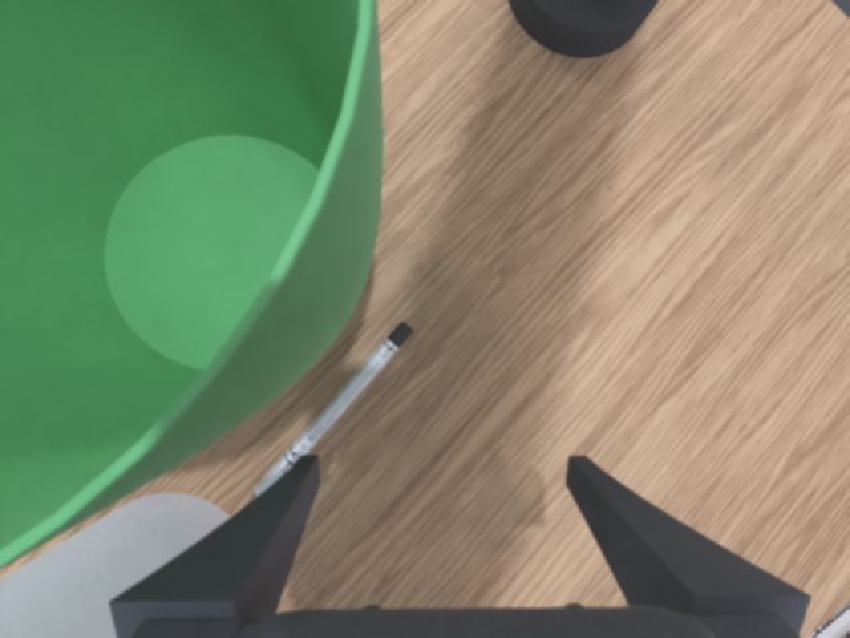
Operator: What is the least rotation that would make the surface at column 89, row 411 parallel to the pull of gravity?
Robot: 9 degrees
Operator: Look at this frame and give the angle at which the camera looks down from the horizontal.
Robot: 84 degrees
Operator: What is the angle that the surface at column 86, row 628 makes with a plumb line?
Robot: 0 degrees
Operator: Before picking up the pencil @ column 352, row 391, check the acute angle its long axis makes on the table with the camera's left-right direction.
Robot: 49 degrees
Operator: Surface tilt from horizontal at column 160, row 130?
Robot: 72 degrees
